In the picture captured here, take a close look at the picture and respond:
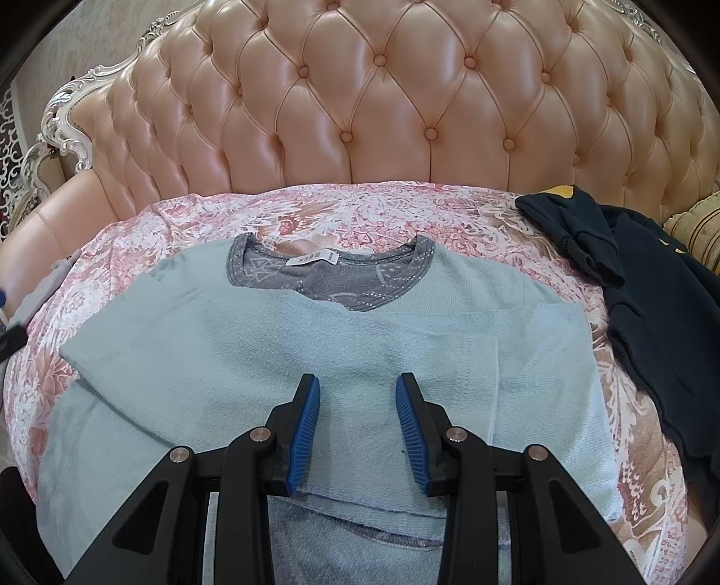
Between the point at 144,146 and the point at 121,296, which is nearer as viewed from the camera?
the point at 121,296

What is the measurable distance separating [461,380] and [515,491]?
64 millimetres

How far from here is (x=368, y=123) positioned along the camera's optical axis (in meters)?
0.400

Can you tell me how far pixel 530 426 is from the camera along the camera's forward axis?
101 mm

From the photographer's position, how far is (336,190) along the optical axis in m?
0.389

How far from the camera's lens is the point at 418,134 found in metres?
0.399

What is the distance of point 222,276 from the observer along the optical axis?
204 mm

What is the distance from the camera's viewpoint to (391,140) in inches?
16.33

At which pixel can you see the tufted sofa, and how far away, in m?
(383,99), 0.365 m

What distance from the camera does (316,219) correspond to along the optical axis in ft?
0.949

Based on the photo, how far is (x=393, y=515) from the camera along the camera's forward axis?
83mm

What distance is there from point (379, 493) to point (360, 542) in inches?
0.94

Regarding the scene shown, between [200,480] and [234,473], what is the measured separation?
1.7cm

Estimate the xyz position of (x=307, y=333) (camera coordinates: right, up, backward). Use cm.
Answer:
(-2.6, -1.3, -14.5)

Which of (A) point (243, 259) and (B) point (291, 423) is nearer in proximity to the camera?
(B) point (291, 423)

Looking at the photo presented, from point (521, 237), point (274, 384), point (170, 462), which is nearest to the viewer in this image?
point (170, 462)

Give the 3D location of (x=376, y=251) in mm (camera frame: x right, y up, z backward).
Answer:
(17, 47, -222)

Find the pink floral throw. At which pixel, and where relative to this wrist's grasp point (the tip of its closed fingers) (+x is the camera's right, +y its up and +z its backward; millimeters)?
(360,212), offset (5, 143, -164)

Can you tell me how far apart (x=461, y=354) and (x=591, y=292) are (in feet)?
0.553
